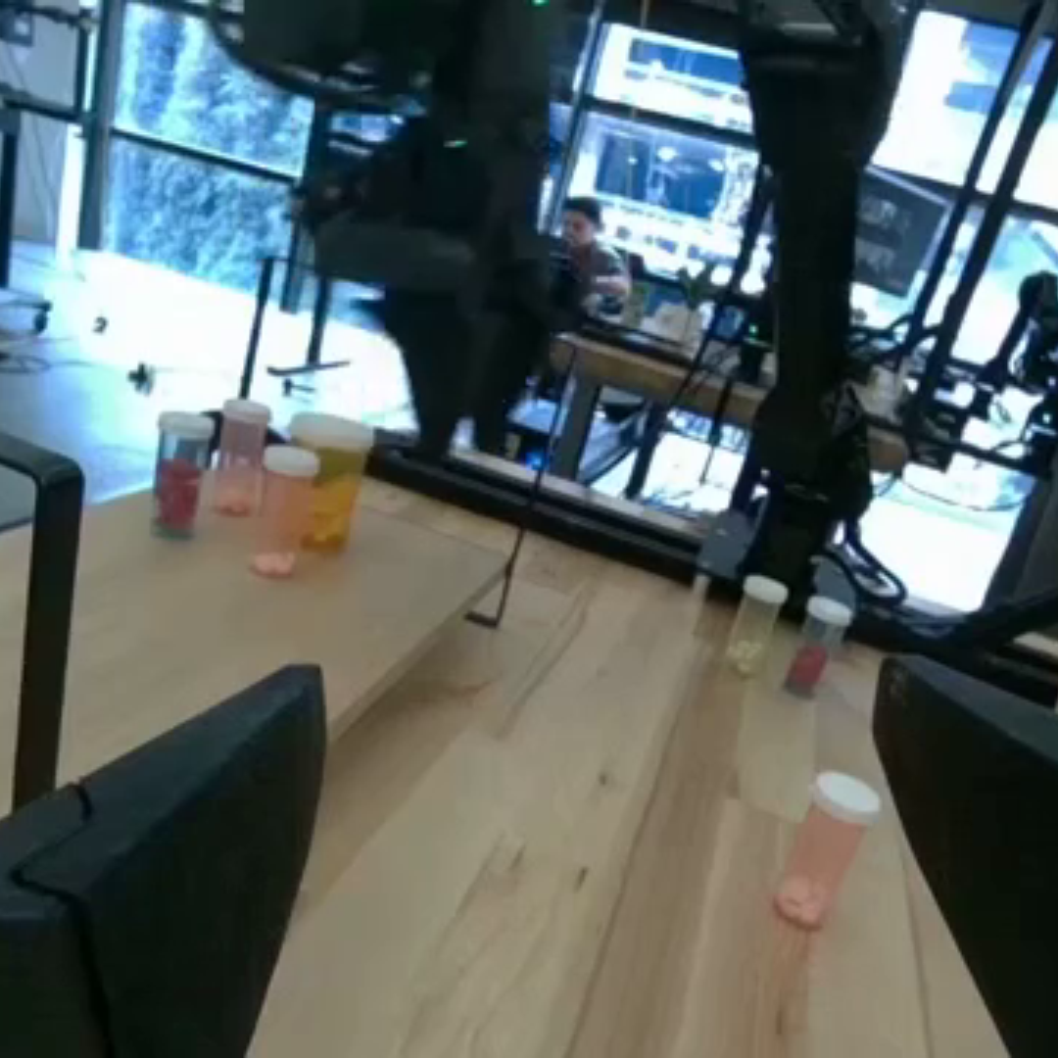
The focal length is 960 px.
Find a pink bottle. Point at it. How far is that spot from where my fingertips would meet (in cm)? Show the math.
Where the fingertips would meet: at (599, 705), depth: about 11.0 cm
Pink bottle: at (844, 803), depth: about 38.1 cm
Ahead = object depth - fingertip depth = 38.1 - 11.0 = 27.1 cm
Right of the fingertips: about 12.4 cm
Down from the fingertips: about 8.7 cm
Total distance = sqrt(ahead^2 + right^2 + down^2) = sqrt(27.1^2 + 12.4^2 + 8.7^2) = 31.0 cm
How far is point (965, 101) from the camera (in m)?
3.168
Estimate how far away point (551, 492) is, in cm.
82.8
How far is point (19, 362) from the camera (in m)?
3.495
